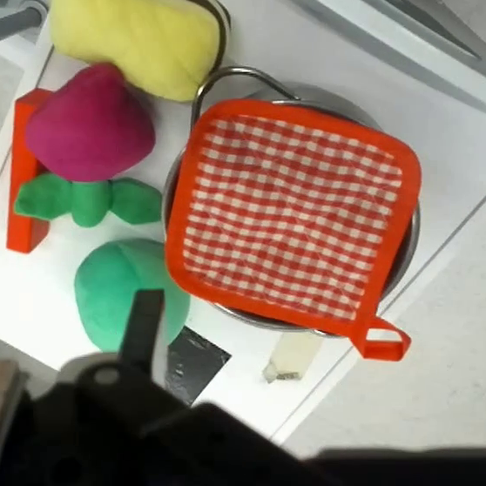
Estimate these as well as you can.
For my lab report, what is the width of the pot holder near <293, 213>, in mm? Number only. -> 115
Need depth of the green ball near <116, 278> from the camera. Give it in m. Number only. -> 0.345
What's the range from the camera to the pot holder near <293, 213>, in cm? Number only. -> 30.4
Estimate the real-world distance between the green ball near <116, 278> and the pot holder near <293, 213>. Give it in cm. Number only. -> 10.6
